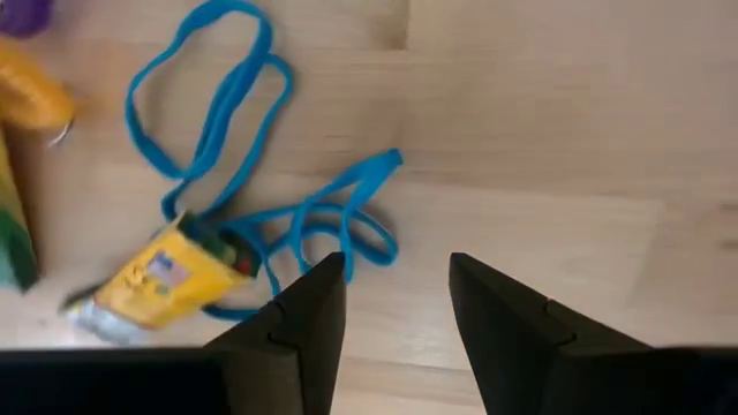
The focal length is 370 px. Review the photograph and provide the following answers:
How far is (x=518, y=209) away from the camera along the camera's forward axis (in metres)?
0.142

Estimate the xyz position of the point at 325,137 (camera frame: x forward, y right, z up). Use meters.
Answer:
(0.139, -0.015, 0.026)

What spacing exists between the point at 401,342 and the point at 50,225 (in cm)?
17.3

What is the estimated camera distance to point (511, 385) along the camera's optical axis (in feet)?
0.239

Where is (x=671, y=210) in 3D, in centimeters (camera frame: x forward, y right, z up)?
(13.4, 11.0, -0.1)

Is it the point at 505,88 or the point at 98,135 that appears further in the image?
the point at 98,135

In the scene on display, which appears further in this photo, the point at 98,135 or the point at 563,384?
the point at 98,135

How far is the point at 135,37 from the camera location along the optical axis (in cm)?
13.1

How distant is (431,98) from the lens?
5.05 inches

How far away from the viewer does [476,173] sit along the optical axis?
138mm

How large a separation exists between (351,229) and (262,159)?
0.045 m

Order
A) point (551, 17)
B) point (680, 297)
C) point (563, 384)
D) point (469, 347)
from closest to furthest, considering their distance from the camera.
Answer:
point (563, 384), point (469, 347), point (551, 17), point (680, 297)

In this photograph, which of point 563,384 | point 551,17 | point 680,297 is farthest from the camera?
point 680,297

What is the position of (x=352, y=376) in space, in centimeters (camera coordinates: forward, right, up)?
(19.1, -0.8, -8.7)

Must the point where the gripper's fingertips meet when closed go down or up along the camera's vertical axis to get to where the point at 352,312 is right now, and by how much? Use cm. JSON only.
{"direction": "down", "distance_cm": 3.1}

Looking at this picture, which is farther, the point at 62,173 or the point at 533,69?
the point at 62,173

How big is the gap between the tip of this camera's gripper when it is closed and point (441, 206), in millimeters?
44

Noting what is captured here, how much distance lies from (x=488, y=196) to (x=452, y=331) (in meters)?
0.068

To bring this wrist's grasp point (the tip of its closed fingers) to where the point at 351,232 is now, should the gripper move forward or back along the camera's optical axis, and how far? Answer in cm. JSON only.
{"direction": "forward", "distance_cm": 4.5}

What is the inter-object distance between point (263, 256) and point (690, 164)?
16.1 cm

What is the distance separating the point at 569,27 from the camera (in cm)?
11.4

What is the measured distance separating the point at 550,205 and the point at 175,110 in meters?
0.145

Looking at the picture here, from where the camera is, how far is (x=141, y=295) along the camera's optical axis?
151 millimetres

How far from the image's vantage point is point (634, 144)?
0.127 m

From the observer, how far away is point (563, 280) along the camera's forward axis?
0.500 feet

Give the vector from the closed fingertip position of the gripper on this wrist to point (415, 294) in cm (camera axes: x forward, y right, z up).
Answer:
(5.5, 1.1, -2.0)

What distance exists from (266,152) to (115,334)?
0.114 meters
